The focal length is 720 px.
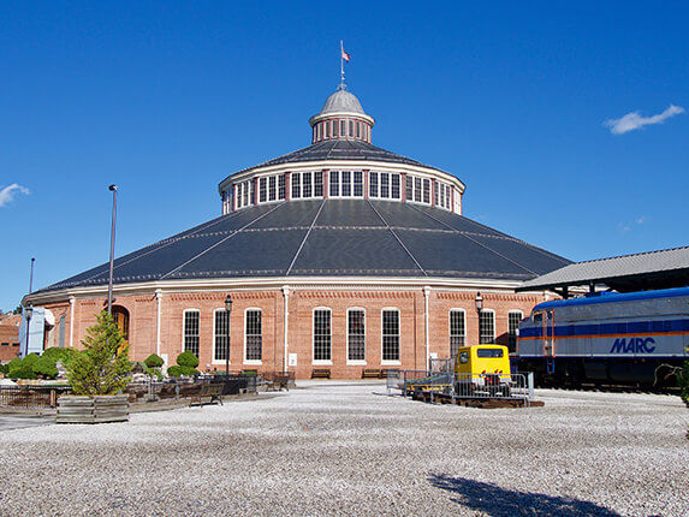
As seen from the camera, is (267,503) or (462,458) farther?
(462,458)

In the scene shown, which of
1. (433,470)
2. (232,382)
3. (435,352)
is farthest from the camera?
(435,352)

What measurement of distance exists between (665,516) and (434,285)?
37030mm

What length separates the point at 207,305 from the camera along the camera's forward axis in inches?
1863

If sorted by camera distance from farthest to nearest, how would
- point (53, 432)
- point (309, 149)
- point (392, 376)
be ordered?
point (309, 149), point (392, 376), point (53, 432)

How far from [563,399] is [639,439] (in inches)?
491

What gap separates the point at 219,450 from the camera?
14.0m

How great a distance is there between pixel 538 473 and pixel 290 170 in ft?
167

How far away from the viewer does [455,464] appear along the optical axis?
12.4 metres

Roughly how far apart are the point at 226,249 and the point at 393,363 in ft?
47.8

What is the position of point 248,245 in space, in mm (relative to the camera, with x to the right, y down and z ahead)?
(-6800, -894, 50858)

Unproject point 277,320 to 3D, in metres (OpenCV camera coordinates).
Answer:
(-4.27, 3.92, 45.61)

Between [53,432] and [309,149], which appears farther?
[309,149]

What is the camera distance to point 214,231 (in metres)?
57.0

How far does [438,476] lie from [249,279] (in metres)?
35.7

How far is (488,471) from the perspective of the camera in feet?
38.4

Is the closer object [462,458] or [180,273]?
[462,458]

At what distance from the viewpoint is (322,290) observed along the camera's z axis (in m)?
45.7

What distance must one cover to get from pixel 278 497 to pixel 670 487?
18.7 feet

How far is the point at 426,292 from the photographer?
45.5 metres

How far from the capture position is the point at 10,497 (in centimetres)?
968

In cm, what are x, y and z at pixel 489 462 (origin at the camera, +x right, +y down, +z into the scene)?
(255, 358, 1265)

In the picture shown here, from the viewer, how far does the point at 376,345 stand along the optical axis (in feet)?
150
